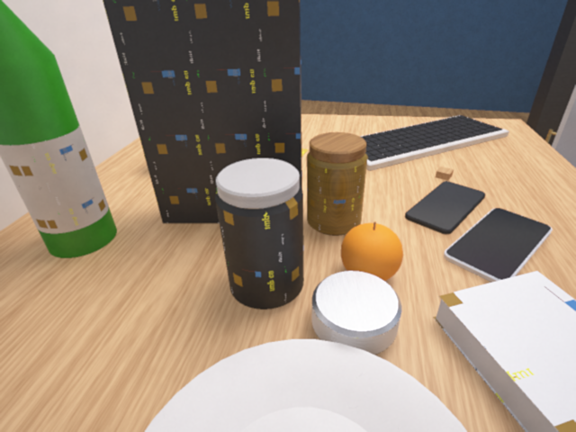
farther from camera (the keyboard at (427, 139) vs the jar at (336, 182)): keyboard
range to the can at (356, 311) (m): 0.326
lens-to-surface at (481, 166) distance (m): 0.651
sensor-to-surface at (553, 209) distance (m): 0.523
the surface at (280, 155) depth value (m): 0.454
camera range to the surface at (93, 260) (m): 0.457
the surface at (456, 304) camera distance (m): 0.335
